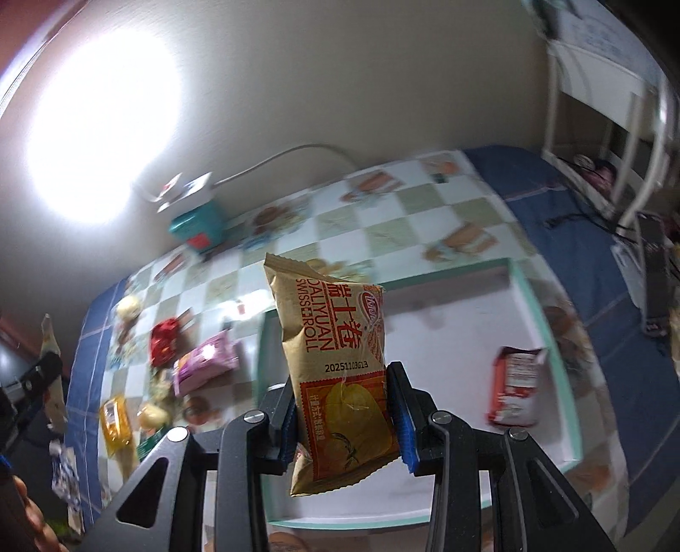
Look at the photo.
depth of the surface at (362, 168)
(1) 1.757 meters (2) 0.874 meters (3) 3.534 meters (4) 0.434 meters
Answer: (4) 0.434 meters
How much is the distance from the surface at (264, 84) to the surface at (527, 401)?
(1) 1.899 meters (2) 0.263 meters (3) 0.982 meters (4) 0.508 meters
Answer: (4) 0.508 meters
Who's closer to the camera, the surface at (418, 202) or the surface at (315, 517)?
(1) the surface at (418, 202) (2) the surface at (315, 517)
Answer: (2) the surface at (315, 517)
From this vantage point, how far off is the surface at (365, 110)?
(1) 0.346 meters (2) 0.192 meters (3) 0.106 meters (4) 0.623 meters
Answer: (1) 0.346 meters
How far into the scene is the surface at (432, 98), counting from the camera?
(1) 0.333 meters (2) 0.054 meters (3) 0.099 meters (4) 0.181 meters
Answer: (1) 0.333 meters
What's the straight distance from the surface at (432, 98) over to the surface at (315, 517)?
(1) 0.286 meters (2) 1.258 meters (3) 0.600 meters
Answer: (3) 0.600 meters
